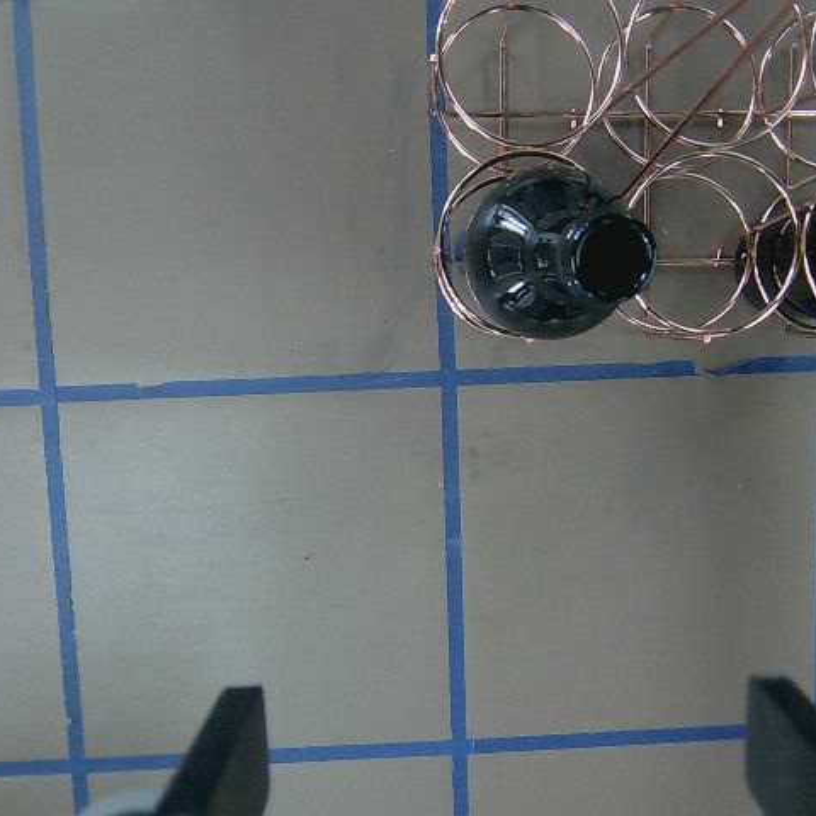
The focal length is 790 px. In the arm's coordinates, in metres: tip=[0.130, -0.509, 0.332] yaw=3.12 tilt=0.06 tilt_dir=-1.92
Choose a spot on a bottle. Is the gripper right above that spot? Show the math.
Bottle: pixel (558, 254)
Where the gripper would land: (454, 481)
Offset right in the image ~ 0.027 m
Offset up in the image ~ 0.104 m
Image right, in the arm's axes = (cos(yaw), sin(yaw)) = (cos(3.12), sin(3.12)) = (-1.000, 0.022)
Image up, in the arm's axes = (-sin(yaw), cos(yaw)) = (-0.022, -1.000)
Move = offset right * image right + offset up * image up = 0.027 * (-1.000, 0.022) + 0.104 * (-0.022, -1.000) = (-0.029, -0.103) m
New position = tip + move = (0.130, -0.509) + (-0.029, -0.103) = (0.101, -0.612) m
Length of the move = sqrt((-0.029)**2 + (-0.103)**2) = 0.107 m
Lined up (within 0.02 m)? 0.107 >= 0.02, so no
